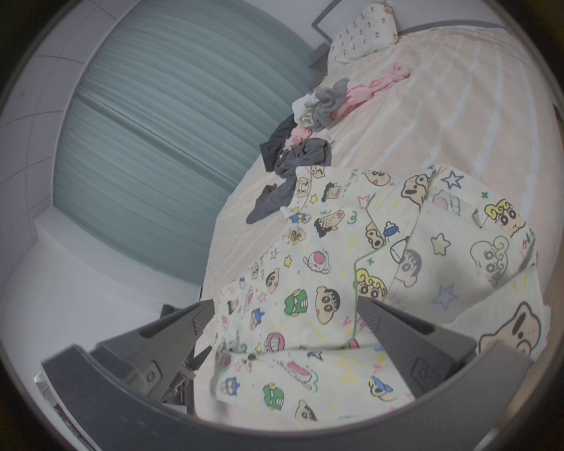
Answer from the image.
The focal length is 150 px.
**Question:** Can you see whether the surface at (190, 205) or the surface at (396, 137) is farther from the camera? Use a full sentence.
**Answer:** Given the surface at (190, 205) and the surface at (396, 137), the farther one from the lens is the surface at (190, 205).

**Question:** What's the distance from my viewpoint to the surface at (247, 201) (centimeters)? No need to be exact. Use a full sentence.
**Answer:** The surface at (247, 201) sits 75 centimetres from the camera.

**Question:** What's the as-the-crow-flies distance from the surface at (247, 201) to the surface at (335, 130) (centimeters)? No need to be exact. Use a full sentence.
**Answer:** distance from the surface at (247, 201) to the surface at (335, 130) is roughly 51 centimetres

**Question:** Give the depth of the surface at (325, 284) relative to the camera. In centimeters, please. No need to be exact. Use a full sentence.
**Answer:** Measured from the camera, the surface at (325, 284) is 21 centimetres away.

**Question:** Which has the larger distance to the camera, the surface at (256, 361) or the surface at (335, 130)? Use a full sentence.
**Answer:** Of the surface at (256, 361) and the surface at (335, 130), the one with the larger depth is the surface at (335, 130).

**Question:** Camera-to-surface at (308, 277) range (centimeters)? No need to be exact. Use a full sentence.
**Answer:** The camera sees the surface at (308, 277) at a depth of 24 centimetres.

